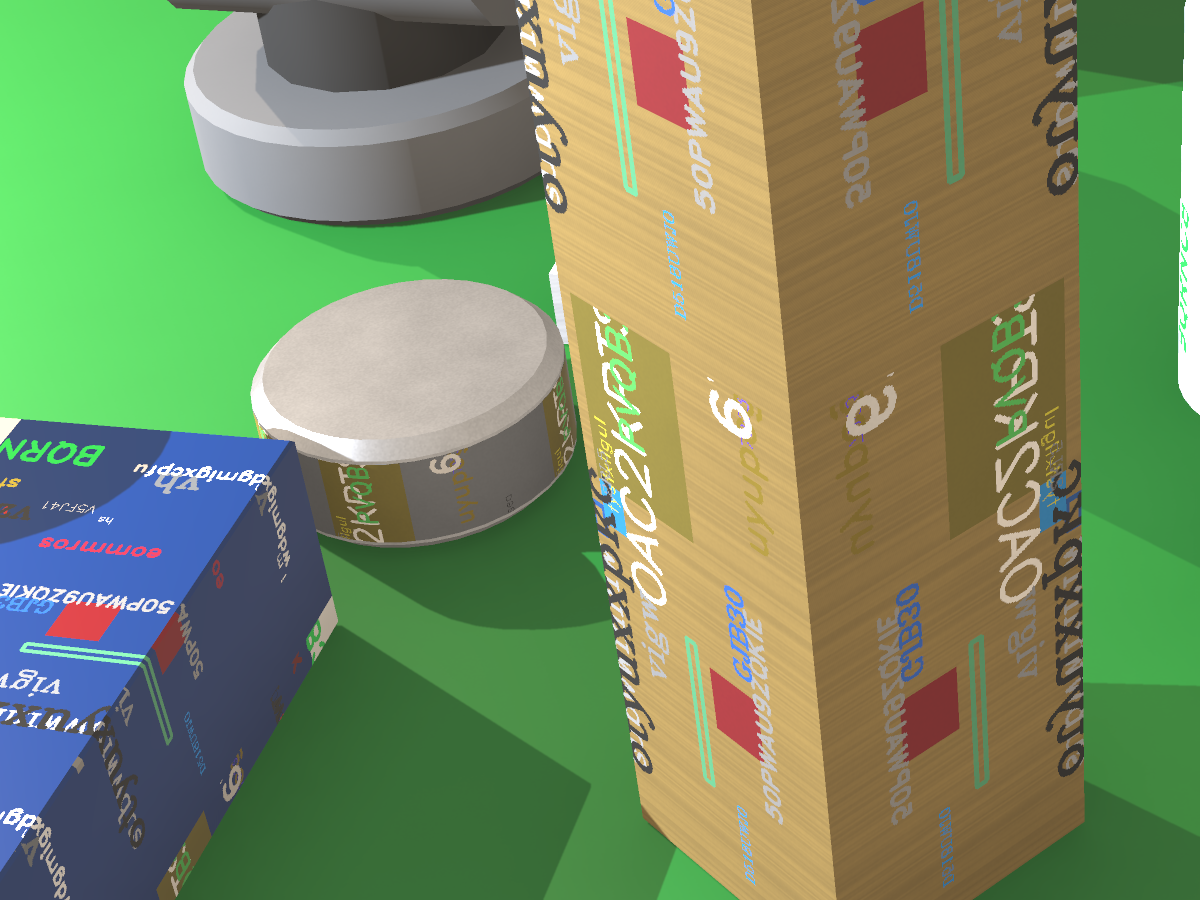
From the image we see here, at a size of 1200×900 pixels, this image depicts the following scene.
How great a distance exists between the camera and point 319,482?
0.620 m

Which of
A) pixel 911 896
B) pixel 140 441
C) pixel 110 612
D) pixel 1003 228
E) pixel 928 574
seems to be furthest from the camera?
pixel 140 441

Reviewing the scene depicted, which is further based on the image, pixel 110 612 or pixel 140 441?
pixel 140 441

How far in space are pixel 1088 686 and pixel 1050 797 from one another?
0.055m

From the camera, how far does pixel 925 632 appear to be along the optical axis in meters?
0.455

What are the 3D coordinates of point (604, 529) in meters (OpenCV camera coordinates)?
(0.001, 0.016, 0.486)

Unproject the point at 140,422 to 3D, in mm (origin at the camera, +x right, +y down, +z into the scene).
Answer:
(-133, -8, 694)

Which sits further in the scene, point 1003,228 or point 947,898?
point 947,898

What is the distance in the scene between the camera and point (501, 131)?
2.500 feet

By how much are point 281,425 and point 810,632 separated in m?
0.228

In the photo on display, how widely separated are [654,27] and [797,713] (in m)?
0.138

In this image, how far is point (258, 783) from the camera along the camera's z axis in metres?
0.562

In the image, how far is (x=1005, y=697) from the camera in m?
0.480

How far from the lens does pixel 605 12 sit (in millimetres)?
398

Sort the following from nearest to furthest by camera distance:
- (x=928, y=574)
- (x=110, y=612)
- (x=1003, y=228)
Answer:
(x=1003, y=228) < (x=928, y=574) < (x=110, y=612)

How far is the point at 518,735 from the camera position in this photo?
56.4 cm

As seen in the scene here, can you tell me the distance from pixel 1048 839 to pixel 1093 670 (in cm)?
5.9

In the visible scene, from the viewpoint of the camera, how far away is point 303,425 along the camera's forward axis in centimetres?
61.9

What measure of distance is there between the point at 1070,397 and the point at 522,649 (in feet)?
0.606

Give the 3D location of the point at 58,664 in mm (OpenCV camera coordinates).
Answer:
(-116, 46, 515)

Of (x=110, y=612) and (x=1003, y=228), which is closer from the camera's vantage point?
(x=1003, y=228)

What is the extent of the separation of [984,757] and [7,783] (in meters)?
0.198

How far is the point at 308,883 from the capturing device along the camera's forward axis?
0.533 m
